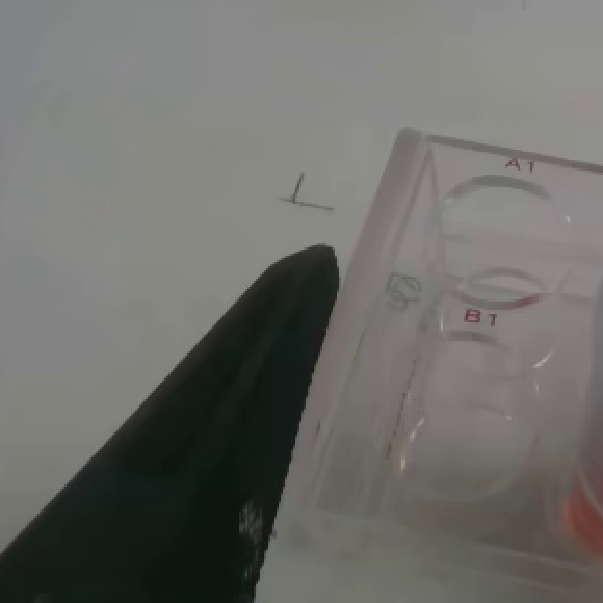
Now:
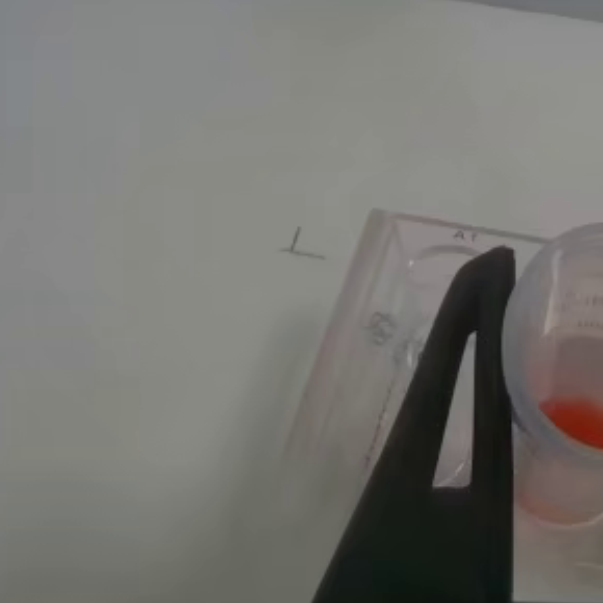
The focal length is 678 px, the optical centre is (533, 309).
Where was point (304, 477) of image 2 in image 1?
[315, 469]
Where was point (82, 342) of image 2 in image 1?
[42, 306]
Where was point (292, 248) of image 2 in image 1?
[293, 198]
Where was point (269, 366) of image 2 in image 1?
hidden
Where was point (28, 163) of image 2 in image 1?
out of view
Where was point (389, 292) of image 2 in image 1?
[414, 246]
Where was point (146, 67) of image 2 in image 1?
out of view
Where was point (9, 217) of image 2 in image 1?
out of view
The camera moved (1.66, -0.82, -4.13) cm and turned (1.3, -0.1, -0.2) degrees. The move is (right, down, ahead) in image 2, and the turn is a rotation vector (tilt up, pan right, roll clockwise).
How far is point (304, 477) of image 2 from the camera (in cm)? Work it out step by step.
Match in image 1: (315, 469)
Lens distortion: small
With the camera's turn undone = (315, 469) rotated by (-1.3, 0.1, 0.2) degrees = (314, 484)
Disparity in x = 314 − 304 = 10 px
Pixels from centre = 314 − 533 = -219 px
Depth = (focal length × move right − pixels from centre × move ahead) / disparity = (678 × 1.66 − (-219) × (-4.13)) / 10 = (1125.48 − 904.47) / 10 = 221.01 / 10 = 22.1 cm
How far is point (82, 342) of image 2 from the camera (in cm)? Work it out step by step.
Match in image 1: (42, 306)
Lens distortion: too large to triangulate
Depth ≈ 23.5 cm
